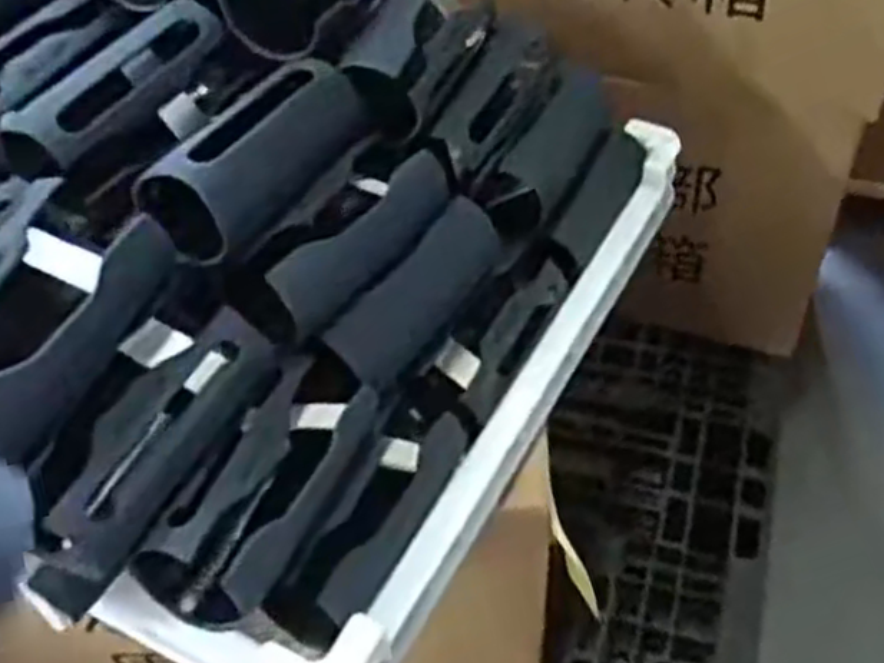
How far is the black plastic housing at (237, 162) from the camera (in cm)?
62.9
